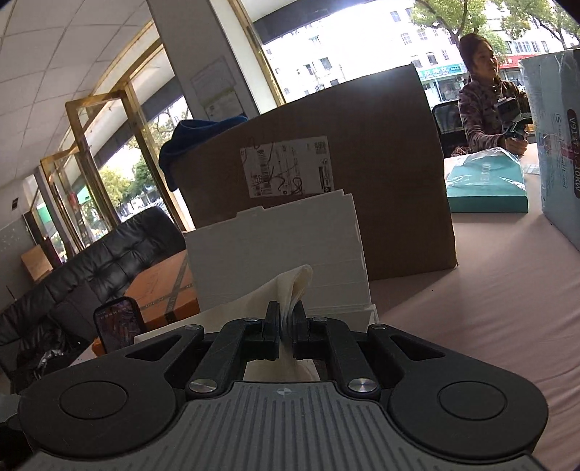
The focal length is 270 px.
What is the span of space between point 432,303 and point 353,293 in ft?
0.522

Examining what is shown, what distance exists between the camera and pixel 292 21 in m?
2.680

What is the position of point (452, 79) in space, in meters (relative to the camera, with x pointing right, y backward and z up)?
(2.180, -2.486, 2.089)

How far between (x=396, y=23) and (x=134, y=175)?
3951mm

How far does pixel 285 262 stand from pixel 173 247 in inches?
84.08

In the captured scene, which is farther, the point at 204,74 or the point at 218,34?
the point at 204,74

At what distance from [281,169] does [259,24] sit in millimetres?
3749

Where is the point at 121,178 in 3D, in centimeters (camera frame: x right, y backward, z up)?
(-223.9, -322.3, 89.2)

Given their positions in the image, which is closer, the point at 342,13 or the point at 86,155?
the point at 86,155

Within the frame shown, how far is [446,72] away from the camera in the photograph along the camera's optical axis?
246.8 cm

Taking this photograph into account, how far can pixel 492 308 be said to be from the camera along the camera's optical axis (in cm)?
24.6

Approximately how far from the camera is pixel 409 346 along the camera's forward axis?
0.073m

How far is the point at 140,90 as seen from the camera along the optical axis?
2725mm

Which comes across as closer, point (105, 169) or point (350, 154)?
point (350, 154)

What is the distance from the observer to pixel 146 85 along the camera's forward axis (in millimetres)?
2737

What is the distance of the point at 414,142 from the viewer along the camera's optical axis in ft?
0.928

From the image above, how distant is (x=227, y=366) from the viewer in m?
0.064

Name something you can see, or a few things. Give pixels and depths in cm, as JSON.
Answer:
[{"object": "pink table", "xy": [471, 308], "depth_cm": 26.5}, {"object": "person", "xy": [486, 101], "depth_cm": 79.5}, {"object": "white box lid", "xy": [279, 254], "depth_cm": 25.9}]
